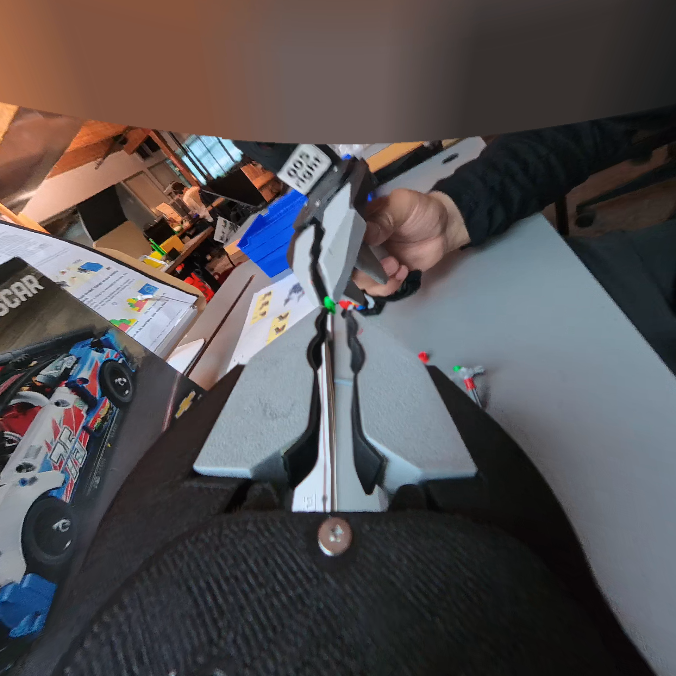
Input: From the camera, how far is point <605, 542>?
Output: Approx. 0.132 m.
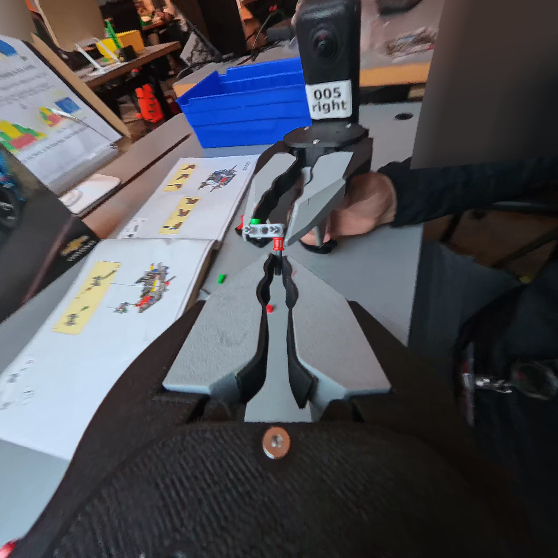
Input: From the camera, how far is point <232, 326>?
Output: Approx. 0.083 m.
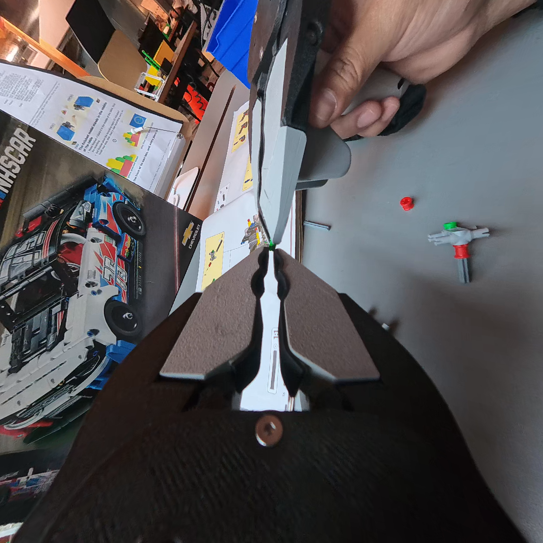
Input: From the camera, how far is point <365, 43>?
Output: Approx. 0.120 m.
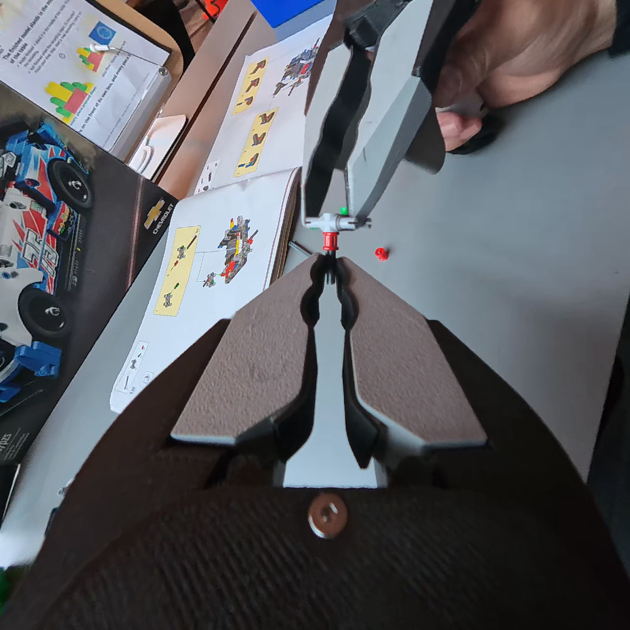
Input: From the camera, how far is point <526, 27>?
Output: Approx. 0.150 m.
